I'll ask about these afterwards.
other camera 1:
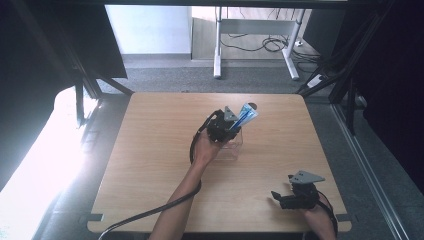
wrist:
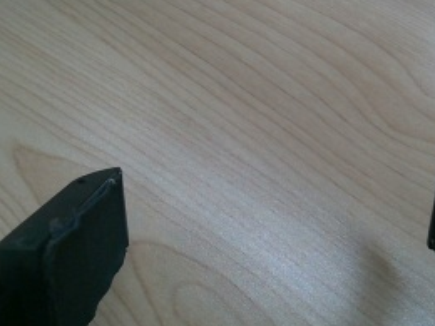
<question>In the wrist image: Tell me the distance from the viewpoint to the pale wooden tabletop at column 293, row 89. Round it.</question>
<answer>Somewhere near 6 in.</answer>
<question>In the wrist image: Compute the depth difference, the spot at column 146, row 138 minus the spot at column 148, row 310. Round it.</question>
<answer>By about 1 in.</answer>
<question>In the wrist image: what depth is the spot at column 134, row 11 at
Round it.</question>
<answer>About 7 in from the camera.</answer>
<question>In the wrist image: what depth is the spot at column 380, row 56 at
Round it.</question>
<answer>6 in, roughly.</answer>
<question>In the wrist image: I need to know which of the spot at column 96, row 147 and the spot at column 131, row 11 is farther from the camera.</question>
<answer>It's the spot at column 131, row 11.</answer>
